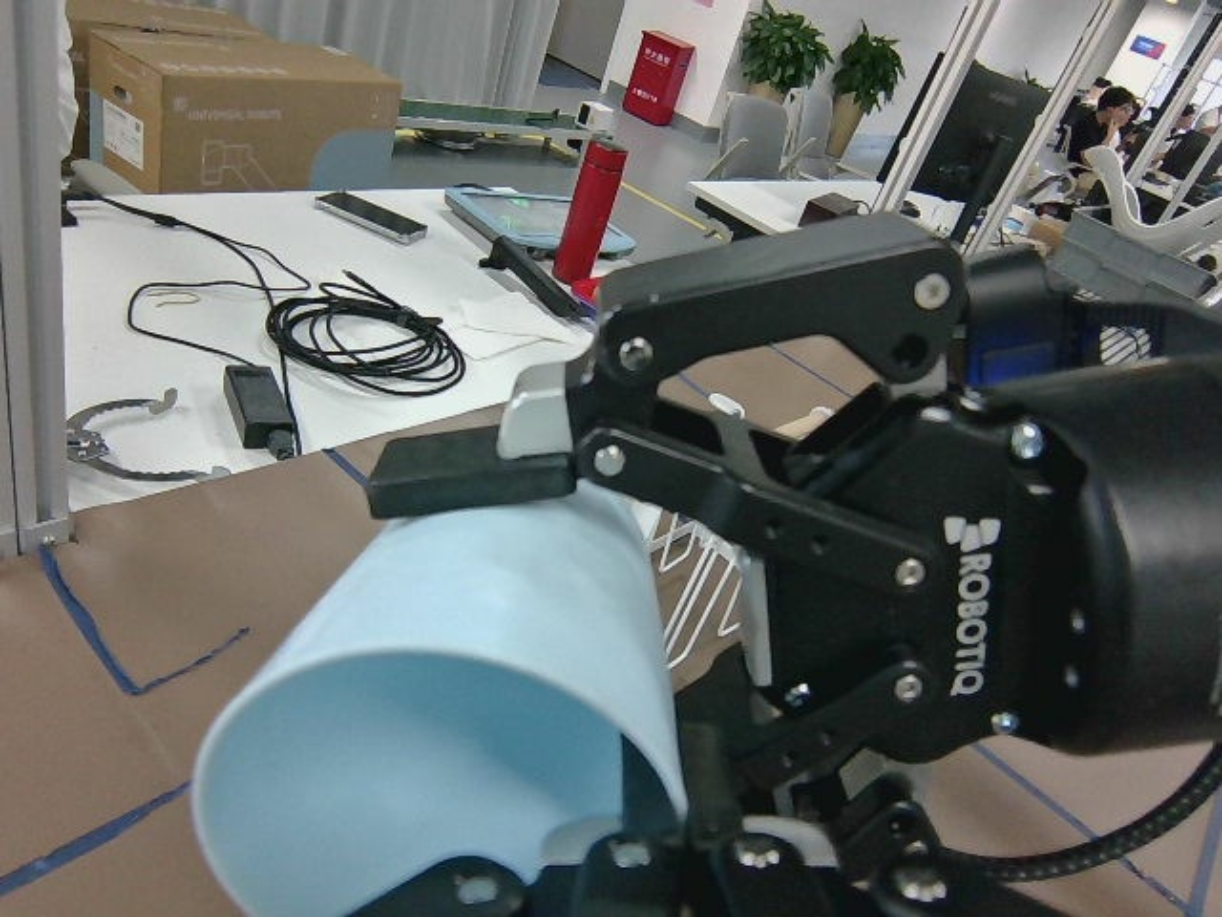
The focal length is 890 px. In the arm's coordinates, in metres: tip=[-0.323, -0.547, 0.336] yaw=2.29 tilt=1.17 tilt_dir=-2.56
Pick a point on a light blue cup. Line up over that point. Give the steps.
Light blue cup: at (443, 715)
Where the gripper would land: below the image
Gap right in the image ≈ -0.044 m
Gap up in the image ≈ 0.018 m
Image right, in the arm's axes = (cos(yaw), sin(yaw)) = (cos(2.29), sin(2.29)) = (-0.659, 0.752)
Image up, in the arm's axes = (-sin(yaw), cos(yaw)) = (-0.752, -0.659)
Move = gap right · image right + gap up · image up = -0.044 · (-0.659, 0.752) + 0.018 · (-0.752, -0.659) = (0.015, -0.045) m
Goal = tip + move = (-0.323, -0.547) + (0.015, -0.045) = (-0.308, -0.592) m
Distance to move = √(0.015² + (-0.045)²) = 0.047 m
Lined up before the move (within 0.02 m)? 0.047 ≥ 0.02, so no
